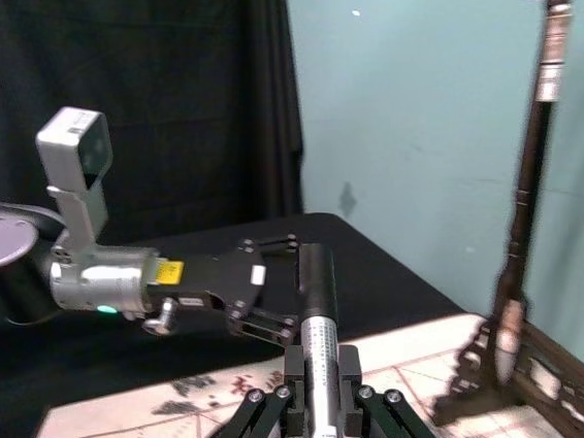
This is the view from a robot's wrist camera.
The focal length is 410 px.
> What's the depth to the spot at (313, 171)?
about 95.6 cm
> is the spot at (5, 100) further away than 30 cm from cam
Yes or no?
yes
> Which one is more in the foreground, the spot at (367, 357) or the spot at (130, 165)?
the spot at (367, 357)
> I'd like the distance from the camera to the spot at (473, 198).
about 47.2 cm
> So how far away from us is the spot at (37, 341) in this picture?
about 49.6 cm
> is the camera less than 26 cm away from the spot at (498, 249)
Yes or no?
no
